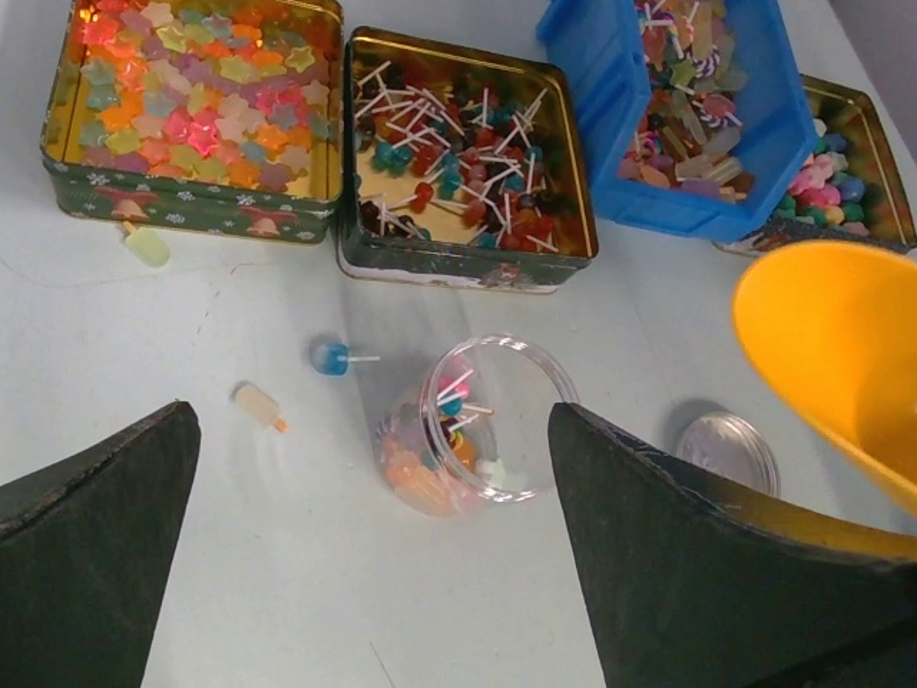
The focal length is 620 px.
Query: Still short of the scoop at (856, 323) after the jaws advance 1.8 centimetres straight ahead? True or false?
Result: true
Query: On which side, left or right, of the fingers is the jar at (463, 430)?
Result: right
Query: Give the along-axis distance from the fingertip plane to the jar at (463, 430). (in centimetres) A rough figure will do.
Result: 12 centimetres
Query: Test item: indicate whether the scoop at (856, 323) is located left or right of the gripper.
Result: right
